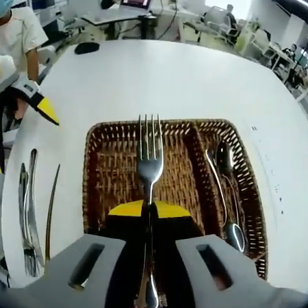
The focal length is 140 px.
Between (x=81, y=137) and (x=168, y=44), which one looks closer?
(x=81, y=137)

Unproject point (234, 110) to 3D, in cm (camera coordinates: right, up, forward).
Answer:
(21.8, 11.1, 33.4)

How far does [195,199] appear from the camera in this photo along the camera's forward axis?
21.3cm

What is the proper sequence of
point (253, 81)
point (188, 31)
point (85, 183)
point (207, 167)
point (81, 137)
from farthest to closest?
1. point (188, 31)
2. point (253, 81)
3. point (81, 137)
4. point (207, 167)
5. point (85, 183)

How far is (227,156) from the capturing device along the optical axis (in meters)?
0.228

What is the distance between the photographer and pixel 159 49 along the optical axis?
44.2 cm

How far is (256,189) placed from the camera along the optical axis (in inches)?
7.39

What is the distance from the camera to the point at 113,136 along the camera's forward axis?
22.9 cm

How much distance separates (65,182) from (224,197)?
0.266 meters

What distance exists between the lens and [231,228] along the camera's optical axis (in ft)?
0.607

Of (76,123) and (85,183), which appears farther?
(76,123)

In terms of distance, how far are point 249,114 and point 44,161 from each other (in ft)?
1.655

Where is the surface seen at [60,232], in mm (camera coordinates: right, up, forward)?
(-143, -128, 168)

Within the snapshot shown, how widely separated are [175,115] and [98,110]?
16.4 centimetres

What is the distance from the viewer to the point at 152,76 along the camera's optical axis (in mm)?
352

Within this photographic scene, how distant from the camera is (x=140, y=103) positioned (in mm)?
300

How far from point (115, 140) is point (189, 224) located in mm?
192
